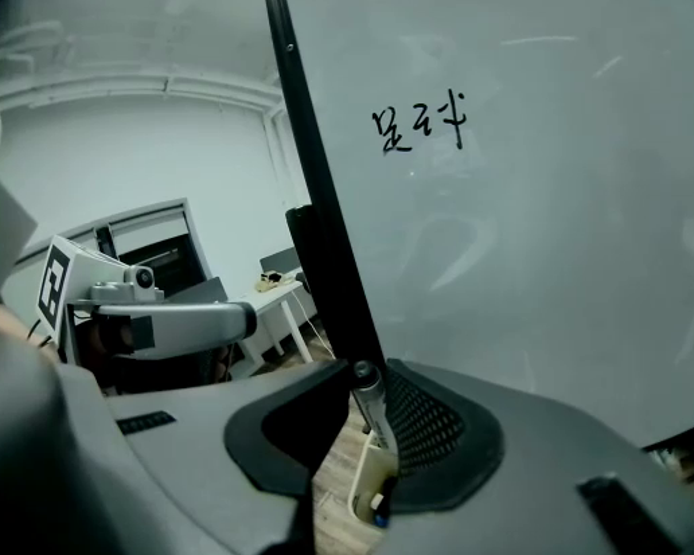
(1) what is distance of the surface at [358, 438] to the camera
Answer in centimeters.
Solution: 107.4 cm.
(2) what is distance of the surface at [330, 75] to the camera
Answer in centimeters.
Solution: 8.9 cm.
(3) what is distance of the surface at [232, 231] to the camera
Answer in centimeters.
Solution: 188.8 cm.
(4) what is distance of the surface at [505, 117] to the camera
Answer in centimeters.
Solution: 5.9 cm.
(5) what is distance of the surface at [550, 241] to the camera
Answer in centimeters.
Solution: 7.0 cm.
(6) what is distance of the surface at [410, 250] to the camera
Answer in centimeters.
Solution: 11.1 cm.
